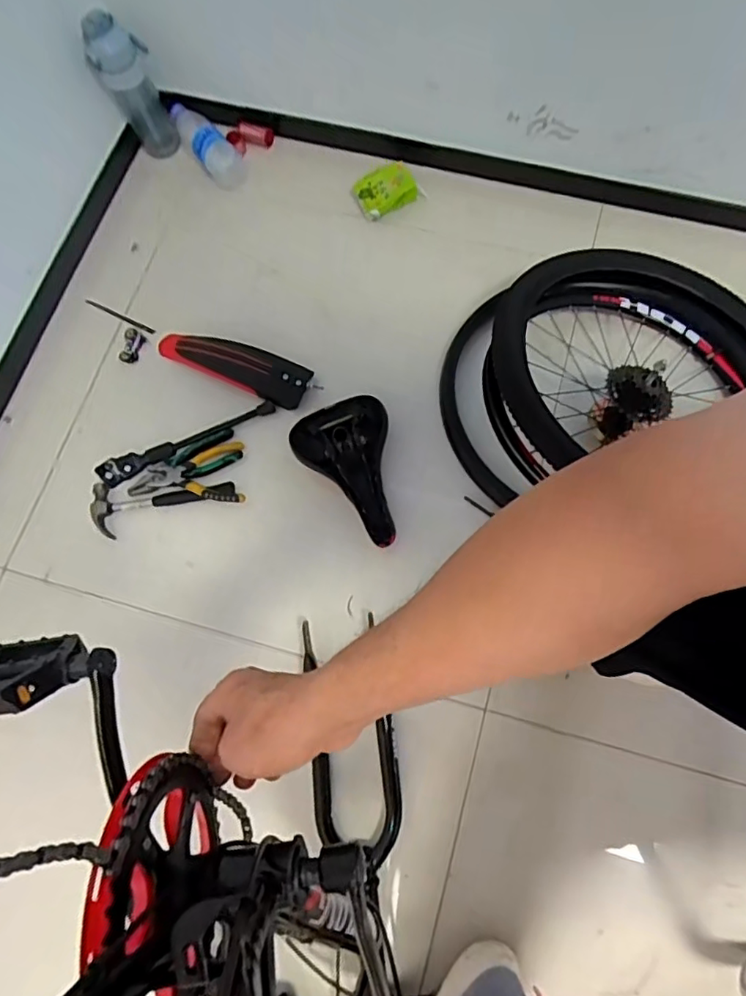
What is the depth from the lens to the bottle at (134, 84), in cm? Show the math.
Opposite edges: (85, 14), (178, 148)
Actual size parallel to the image plane ≈ 28.9 cm
Apparent size = sqrt((178 - 85)^2 + (148 - 14)^2) = 163 px
Focal length ≈ 570 px
Depth = focal length * actual size / apparent size = 570 * 28.9 / 163 = 101.1 cm
